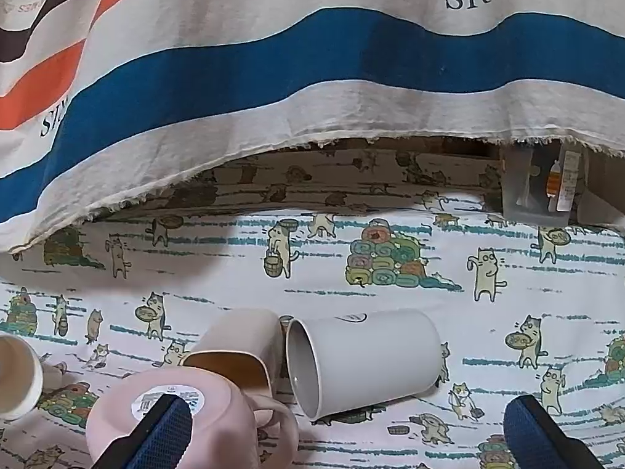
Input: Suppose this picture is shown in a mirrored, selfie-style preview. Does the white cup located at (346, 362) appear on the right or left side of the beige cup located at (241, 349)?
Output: left
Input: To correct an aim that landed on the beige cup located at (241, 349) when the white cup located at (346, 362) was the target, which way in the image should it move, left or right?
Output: right
